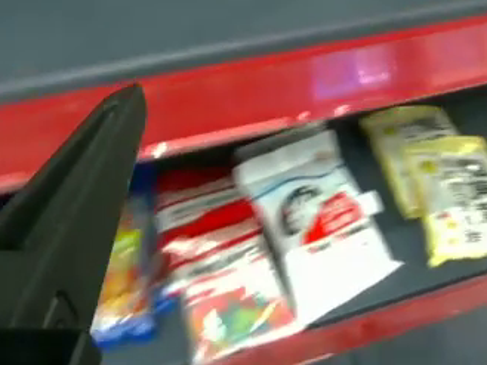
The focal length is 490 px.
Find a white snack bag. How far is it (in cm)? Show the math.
Pixel: (296, 183)
Opposite edges: (286, 144), (354, 295)
Apparent span = √((354 − 286)² + (295 − 144)²) = 166 px
Physical span ≈ 21.5 cm
Depth = focal length × physical span / apparent span = 490 × 21.5 / 166 = 63.5 cm
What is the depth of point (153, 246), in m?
0.607
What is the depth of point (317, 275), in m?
0.587
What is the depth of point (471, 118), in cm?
78.8
